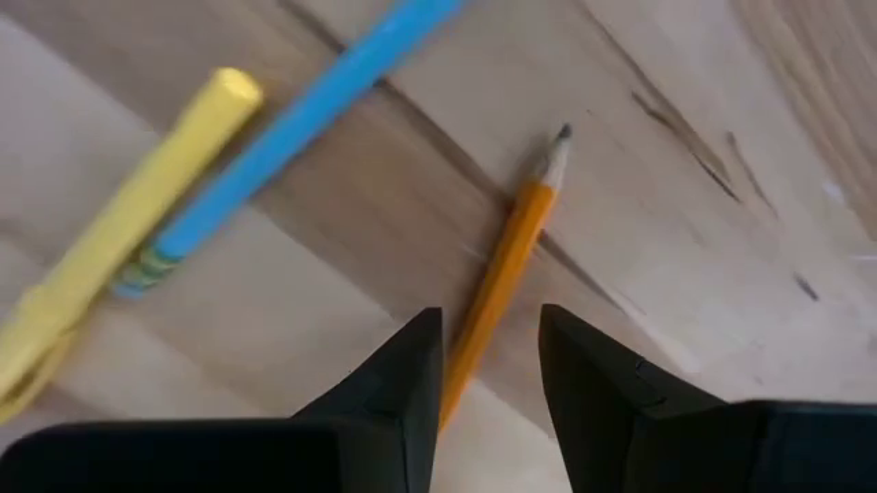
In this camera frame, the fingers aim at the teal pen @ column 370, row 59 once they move up.
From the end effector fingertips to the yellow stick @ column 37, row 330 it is 117 mm.
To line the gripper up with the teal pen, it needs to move 25 mm to the left.
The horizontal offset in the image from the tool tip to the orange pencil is 10 mm to the right.
